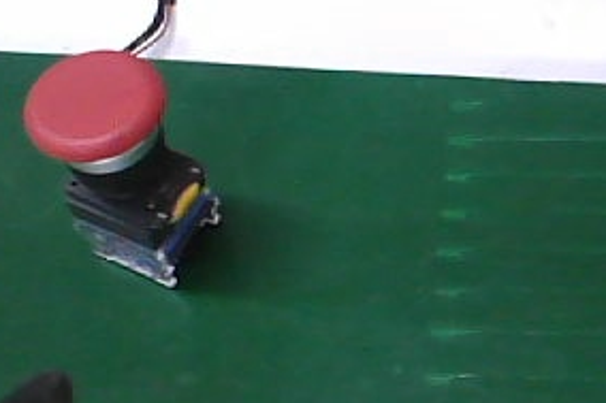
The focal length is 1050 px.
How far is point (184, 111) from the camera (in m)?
0.378
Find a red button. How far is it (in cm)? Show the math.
Location: (97, 103)
Edges: (26, 123), (163, 89)
Size in the image = √((163 - 26)² + (123 - 89)²) = 141 px
True size ≈ 3.8 cm
Depth = focal length × true size / size in the image = 1050 × 3.8 / 141 = 28.3 cm
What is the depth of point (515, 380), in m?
0.311
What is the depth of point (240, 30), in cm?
49.4
